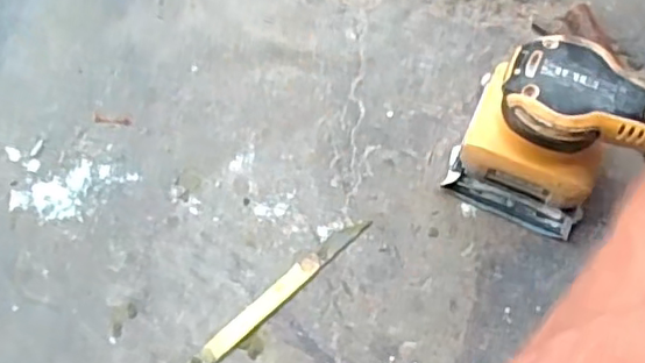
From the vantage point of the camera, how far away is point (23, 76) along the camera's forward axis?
610 millimetres

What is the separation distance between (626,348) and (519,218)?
328 millimetres

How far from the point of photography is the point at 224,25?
622 mm

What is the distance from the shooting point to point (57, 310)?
21.15 inches

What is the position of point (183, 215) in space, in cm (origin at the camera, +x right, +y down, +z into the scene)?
(-10.9, 2.7, 56.2)

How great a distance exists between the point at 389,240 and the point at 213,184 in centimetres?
14.7

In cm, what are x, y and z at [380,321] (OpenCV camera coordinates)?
(4.3, 10.4, 52.7)

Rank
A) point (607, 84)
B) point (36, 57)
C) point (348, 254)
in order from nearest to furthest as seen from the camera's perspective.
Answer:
point (607, 84), point (348, 254), point (36, 57)

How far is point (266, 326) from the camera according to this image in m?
0.53

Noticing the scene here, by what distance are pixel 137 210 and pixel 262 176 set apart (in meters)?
0.10

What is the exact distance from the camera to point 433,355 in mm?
517

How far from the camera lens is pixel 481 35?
609 mm

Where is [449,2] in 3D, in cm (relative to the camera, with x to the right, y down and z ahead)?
(11.1, -15.6, 62.2)

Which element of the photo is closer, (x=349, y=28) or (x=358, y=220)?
(x=358, y=220)

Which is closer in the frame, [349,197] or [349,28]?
[349,197]

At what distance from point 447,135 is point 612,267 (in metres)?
0.34

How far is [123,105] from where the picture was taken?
59.6cm

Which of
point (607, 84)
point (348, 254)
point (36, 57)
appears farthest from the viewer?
point (36, 57)

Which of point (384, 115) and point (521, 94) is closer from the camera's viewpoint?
point (521, 94)

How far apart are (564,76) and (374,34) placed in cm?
20.6

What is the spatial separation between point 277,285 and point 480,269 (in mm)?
154

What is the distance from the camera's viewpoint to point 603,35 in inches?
23.22

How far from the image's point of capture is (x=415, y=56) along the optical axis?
0.60 m
